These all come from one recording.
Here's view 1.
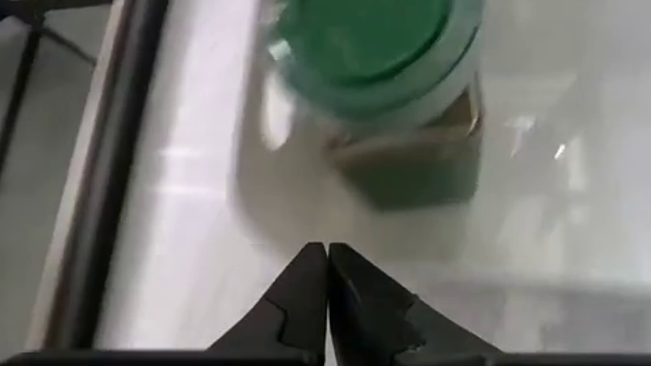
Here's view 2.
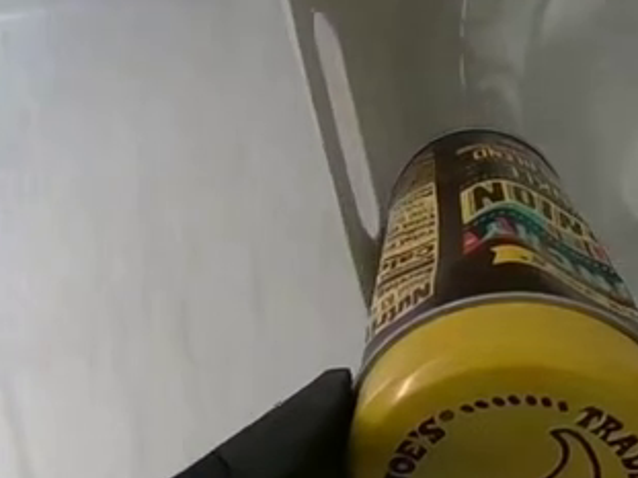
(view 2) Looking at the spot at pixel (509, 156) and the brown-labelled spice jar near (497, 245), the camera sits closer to the brown-labelled spice jar near (497, 245).
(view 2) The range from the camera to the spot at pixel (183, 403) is 27 cm.
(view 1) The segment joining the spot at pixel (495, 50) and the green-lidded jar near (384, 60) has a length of 13 cm.
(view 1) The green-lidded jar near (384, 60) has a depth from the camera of 8 cm.
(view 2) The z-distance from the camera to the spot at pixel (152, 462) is 28 cm.
